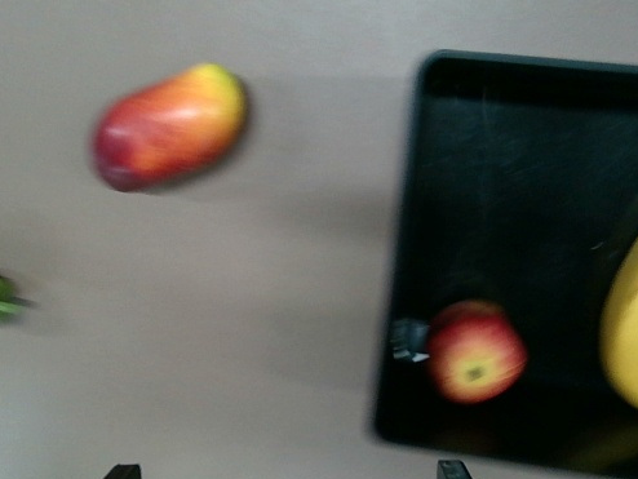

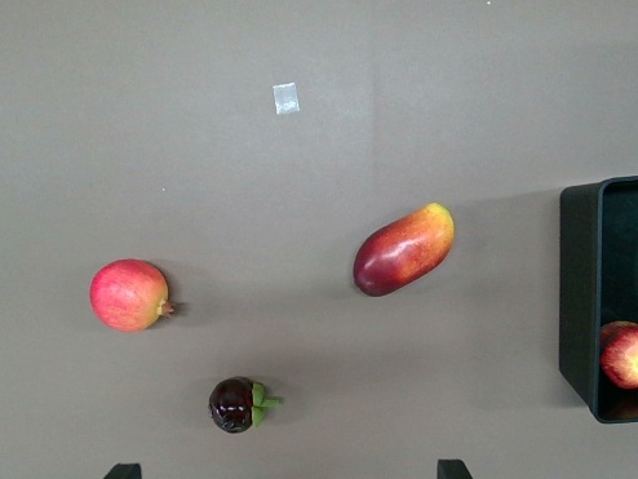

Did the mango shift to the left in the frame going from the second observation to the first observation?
yes
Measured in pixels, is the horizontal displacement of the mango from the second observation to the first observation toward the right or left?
left
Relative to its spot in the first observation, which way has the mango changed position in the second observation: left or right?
right
